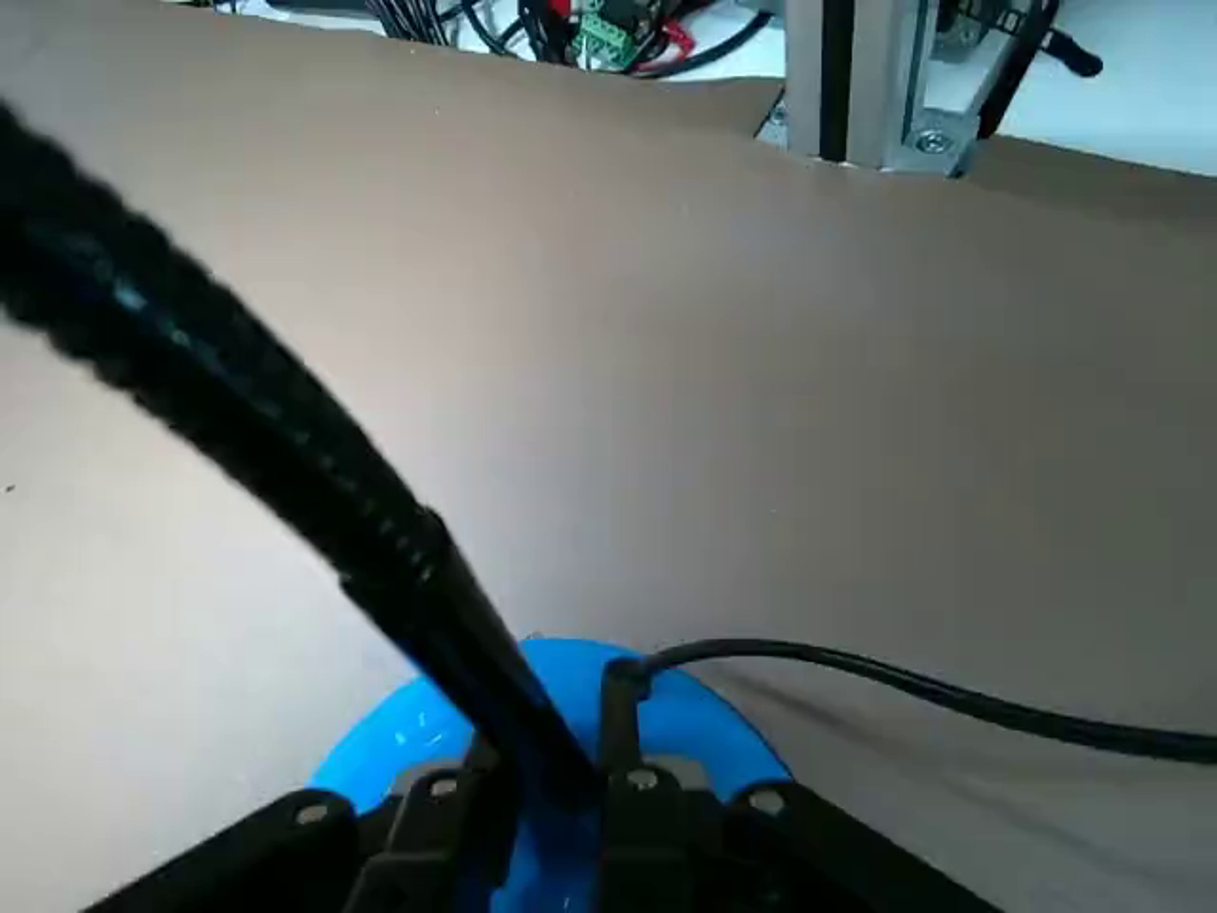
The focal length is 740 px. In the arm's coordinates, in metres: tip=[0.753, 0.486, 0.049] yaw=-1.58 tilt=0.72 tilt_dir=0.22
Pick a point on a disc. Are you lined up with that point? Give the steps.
Disc: at (708, 731)
Where the gripper would land, going straight down: (570, 717)
Error right in the image ≈ 0.026 m
Error up in the image ≈ 0.001 m
Image right, in the arm's axes = (cos(yaw), sin(yaw)) = (cos(-1.58), sin(-1.58)) = (-0.009, -1.000)
Image up, in the arm's axes = (-sin(yaw), cos(yaw)) = (1.000, -0.009)
Move = error right * image right + error up * image up = 0.026 * (-0.009, -1.000) + 0.001 * (1.000, -0.009) = (0.001, -0.026) m
Goal = tip + move = (0.753, 0.486) + (0.001, -0.026) = (0.754, 0.460) m
Distance to move = sqrt(0.001^2 + (-0.026)^2) = 0.026 m
Lined up (within 0.02 m)? 0.026 >= 0.02, so no
